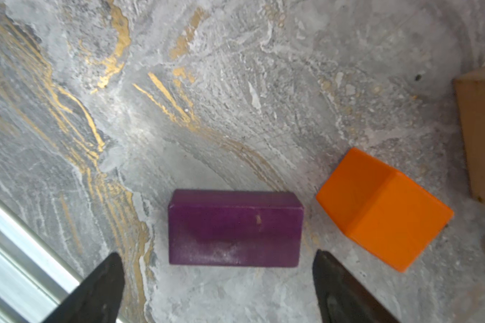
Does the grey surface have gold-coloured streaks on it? Yes, the grey surface has gold-coloured streaks on it.
For alignment with the orange cube near (382, 210), what lateral step should the arm take in cm? Format: JSON Positive means left. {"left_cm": -5.8}
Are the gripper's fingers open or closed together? The gripper's fingers are open, with a gap between them.
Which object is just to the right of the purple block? The orange cube
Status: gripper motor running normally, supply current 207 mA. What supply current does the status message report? The status message reports a supply current of 207 mA.
In the gripper's camera frame: up or down to point at the orange cube near (382, 210)? Format: JSON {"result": "up"}
